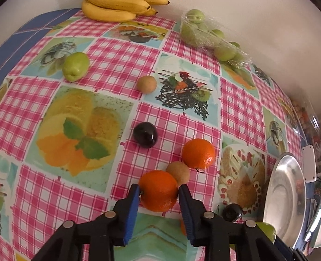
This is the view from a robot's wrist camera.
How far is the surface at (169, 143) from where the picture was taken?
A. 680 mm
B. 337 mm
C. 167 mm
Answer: C.
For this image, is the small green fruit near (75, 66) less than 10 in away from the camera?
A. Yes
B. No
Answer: A.
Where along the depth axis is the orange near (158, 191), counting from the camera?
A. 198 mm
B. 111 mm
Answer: B.
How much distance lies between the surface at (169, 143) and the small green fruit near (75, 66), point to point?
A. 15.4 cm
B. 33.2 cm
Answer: A.
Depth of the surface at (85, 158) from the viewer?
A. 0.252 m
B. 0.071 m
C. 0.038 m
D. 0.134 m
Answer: D.
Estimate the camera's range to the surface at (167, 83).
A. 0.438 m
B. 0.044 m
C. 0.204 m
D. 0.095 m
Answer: C.
